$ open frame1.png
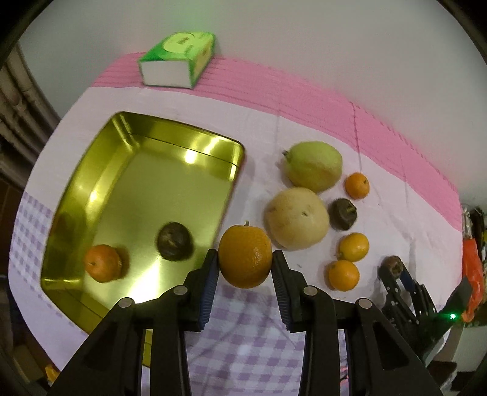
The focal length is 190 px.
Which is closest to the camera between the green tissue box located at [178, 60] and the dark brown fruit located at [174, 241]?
dark brown fruit

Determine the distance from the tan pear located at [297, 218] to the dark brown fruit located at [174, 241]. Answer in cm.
11.9

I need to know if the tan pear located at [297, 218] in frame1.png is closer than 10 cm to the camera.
no

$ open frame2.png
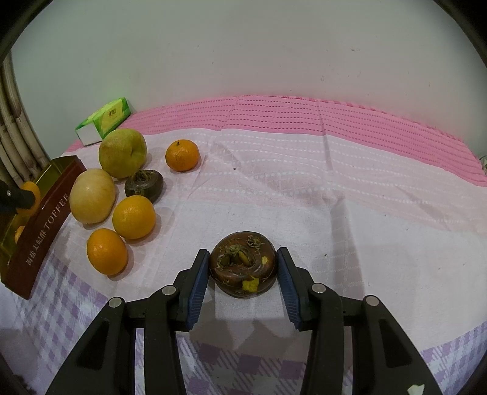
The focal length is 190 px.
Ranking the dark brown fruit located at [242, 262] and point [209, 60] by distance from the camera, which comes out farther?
point [209, 60]

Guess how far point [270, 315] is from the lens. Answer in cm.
10.1

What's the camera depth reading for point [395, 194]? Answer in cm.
14.7

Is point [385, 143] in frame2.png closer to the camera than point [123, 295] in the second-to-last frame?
no

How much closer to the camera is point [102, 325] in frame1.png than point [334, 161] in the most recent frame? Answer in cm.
13.9

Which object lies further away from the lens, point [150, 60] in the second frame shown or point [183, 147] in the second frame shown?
point [150, 60] in the second frame shown

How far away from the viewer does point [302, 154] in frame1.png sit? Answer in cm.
19.0

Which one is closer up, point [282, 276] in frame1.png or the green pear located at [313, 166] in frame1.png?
point [282, 276] in frame1.png

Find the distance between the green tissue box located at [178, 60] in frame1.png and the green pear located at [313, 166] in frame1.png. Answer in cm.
25.4

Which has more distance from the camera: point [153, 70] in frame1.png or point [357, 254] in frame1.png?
point [153, 70] in frame1.png

